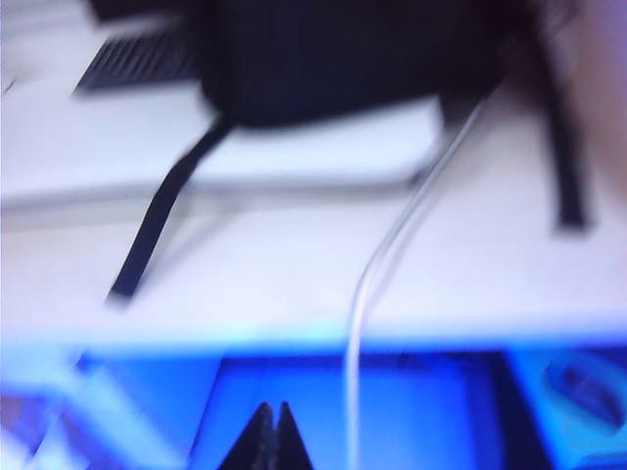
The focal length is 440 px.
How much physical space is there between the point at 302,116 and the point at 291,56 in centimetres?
5.6

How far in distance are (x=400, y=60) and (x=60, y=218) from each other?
0.409m

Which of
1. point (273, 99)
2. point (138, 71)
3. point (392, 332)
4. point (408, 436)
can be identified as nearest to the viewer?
point (392, 332)

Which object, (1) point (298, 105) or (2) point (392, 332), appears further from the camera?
(1) point (298, 105)

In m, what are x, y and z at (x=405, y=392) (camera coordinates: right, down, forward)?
(0.190, 0.352, 0.990)

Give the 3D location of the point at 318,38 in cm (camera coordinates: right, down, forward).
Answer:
(0.0, -18.2, 41.7)

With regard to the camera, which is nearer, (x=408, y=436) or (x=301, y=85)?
(x=301, y=85)

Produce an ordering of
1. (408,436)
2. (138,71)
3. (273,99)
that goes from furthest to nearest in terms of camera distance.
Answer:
(408,436)
(138,71)
(273,99)

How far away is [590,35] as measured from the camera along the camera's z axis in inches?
16.51

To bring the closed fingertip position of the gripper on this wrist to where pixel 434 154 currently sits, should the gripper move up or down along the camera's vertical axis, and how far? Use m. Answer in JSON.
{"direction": "up", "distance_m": 0.107}

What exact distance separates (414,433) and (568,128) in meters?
0.698

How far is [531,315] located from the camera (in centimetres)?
29.6

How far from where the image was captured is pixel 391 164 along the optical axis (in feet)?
1.261

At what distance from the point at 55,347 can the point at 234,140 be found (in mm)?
251

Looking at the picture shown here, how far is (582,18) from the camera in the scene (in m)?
0.431

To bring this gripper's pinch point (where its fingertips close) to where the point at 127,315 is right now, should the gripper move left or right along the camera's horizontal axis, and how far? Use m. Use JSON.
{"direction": "left", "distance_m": 0.148}

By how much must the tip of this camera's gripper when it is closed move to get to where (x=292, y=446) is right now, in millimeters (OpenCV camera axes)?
(4, 1, -15)

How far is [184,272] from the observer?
39.9 centimetres

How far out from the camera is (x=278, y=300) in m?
0.351

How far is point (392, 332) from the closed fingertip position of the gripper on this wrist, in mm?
230

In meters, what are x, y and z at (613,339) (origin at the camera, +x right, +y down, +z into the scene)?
(0.192, 0.069, 0.291)

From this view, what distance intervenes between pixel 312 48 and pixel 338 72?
0.108ft

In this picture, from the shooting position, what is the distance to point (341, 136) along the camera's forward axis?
427mm

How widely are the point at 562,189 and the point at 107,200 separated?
17.65 inches

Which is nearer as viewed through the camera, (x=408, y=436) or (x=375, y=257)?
(x=375, y=257)

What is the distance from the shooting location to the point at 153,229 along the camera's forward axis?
407mm

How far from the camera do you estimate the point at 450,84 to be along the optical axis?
0.462m
